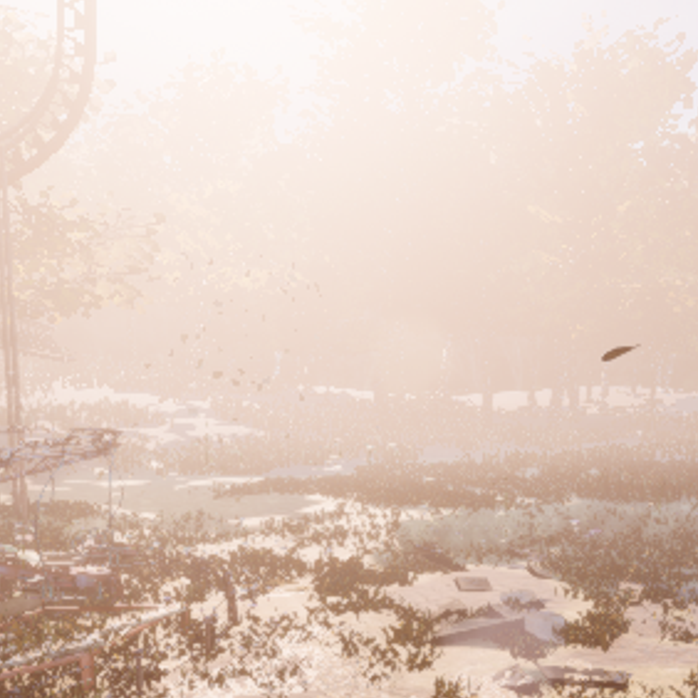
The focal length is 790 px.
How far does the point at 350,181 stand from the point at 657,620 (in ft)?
206

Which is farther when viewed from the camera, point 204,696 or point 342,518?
point 342,518

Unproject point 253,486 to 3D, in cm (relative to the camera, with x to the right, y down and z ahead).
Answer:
(-393, 600, 3402)

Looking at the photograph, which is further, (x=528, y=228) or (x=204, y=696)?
(x=528, y=228)

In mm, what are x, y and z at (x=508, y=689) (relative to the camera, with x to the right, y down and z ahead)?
(2730, 5835, 12609)

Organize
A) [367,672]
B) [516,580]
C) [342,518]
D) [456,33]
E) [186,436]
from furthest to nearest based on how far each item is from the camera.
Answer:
[456,33]
[186,436]
[342,518]
[516,580]
[367,672]

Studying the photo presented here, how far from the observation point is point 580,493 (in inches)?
1199

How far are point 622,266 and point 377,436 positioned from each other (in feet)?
94.4

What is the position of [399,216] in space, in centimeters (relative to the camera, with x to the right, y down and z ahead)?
(461, -1049, 6855)

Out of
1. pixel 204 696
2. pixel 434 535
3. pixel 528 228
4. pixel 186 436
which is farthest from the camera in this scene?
pixel 528 228

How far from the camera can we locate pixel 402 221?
70275 mm

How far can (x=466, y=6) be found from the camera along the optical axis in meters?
74.3

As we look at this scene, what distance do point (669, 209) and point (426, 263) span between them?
75.1 feet

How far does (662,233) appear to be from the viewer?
69.5 meters

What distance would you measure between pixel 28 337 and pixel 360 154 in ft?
109

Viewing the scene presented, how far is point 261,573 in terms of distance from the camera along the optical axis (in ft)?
69.6

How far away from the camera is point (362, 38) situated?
7881 centimetres

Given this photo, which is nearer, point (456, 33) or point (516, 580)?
point (516, 580)

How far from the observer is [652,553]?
2325cm

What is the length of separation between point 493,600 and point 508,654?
4229 millimetres

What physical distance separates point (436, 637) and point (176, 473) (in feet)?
99.6

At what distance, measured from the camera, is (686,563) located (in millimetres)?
21264

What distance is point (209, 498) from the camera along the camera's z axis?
109 ft
